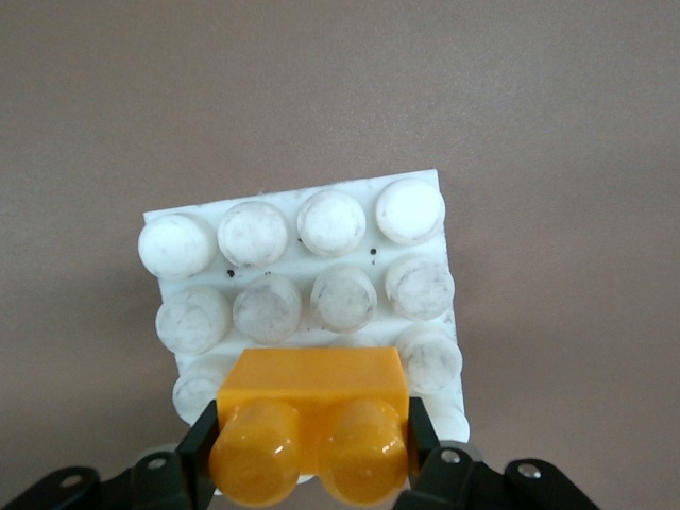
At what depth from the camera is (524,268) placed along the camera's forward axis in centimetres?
18.8

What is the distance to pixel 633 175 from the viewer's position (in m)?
0.182

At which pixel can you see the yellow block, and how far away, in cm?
(310, 430), 13.3 cm

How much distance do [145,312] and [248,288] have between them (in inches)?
2.31

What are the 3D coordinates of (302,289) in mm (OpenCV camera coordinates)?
(-18, 13, 178)

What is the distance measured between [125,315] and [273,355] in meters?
0.079

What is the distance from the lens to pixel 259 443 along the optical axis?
117mm

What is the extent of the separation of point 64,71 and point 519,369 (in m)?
0.242

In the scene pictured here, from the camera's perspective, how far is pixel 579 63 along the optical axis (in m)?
0.175

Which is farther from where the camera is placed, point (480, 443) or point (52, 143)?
point (480, 443)

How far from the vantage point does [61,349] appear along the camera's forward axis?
0.623 ft

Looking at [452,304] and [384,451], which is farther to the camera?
[452,304]

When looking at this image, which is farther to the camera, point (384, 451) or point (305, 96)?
point (305, 96)

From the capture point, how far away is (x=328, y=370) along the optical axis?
147mm

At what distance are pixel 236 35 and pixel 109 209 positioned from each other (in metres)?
0.093

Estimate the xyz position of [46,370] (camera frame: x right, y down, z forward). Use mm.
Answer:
(-139, 52, 191)

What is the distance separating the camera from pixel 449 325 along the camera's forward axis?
0.605 ft

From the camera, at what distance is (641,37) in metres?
0.174
